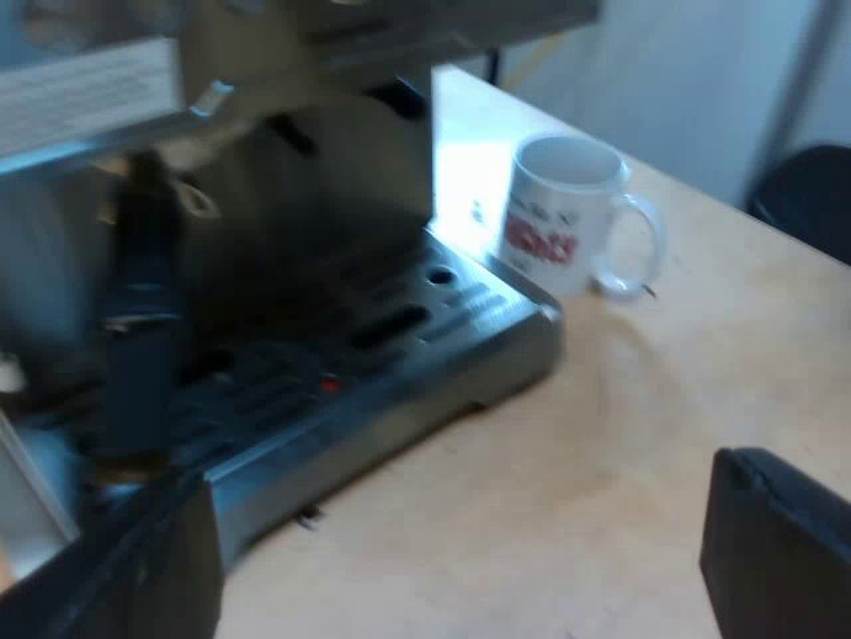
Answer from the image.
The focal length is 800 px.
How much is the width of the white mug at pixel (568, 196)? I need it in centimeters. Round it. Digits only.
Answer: 11
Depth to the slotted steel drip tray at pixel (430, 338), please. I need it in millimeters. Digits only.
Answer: 457
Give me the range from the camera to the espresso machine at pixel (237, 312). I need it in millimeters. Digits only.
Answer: 462
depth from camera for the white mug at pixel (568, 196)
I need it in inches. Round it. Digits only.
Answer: 21
